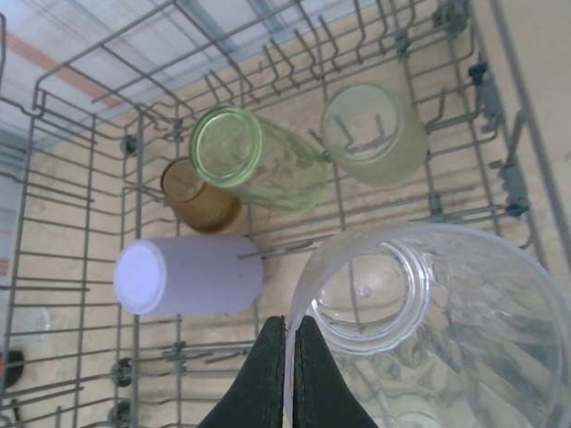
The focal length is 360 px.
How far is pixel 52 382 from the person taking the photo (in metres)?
0.562

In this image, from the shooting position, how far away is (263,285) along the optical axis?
0.426 metres

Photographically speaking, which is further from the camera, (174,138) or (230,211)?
(174,138)

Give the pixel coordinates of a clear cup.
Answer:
[435, 335]

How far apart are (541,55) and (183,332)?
50.3cm

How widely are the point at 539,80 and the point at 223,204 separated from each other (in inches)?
12.99

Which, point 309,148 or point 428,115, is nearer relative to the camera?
point 309,148

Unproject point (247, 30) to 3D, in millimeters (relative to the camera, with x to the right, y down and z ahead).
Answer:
(-56, -272, 531)

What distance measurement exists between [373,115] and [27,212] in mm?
737

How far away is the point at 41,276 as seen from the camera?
2.092ft

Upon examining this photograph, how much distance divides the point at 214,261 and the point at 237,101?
269 millimetres

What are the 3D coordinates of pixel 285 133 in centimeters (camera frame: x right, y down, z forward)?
(0.0, -6.6, 29.6)

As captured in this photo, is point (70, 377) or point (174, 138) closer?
point (174, 138)

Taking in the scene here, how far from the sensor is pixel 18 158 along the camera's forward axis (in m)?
0.778

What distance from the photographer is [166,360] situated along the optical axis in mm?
462

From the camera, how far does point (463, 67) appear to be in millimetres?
374

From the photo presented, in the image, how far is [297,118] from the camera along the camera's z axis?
45.6 centimetres

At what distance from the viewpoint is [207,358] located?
1.439ft
